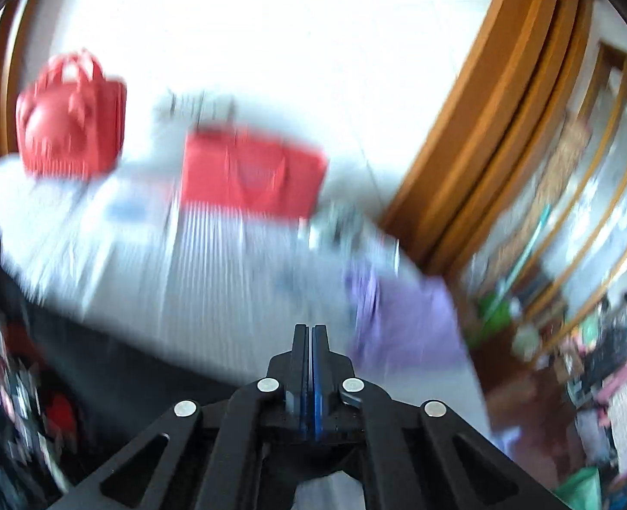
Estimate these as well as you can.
Compute the depth of the purple cloth at (406, 320) in camera coordinates. Answer: 354 mm
What depth does the camera see point (391, 138) at? Answer: 772 mm
I want to know how far the purple cloth at (406, 320) is from point (150, 67). Answer: 856 mm
Guess how far point (491, 179) is from the lens. Answer: 736 mm
